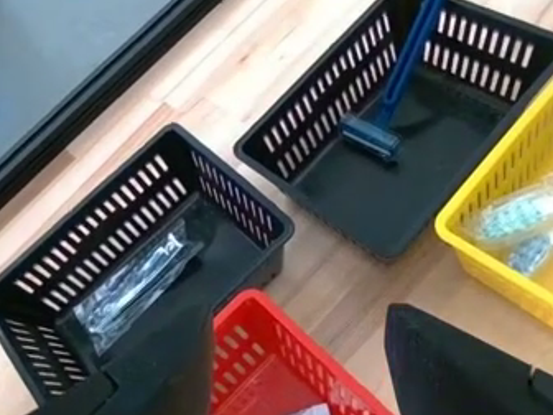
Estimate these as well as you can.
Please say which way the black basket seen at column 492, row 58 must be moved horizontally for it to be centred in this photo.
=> left
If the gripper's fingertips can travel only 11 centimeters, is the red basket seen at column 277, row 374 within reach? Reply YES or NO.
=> NO
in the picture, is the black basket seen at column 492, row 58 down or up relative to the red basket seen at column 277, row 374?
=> up
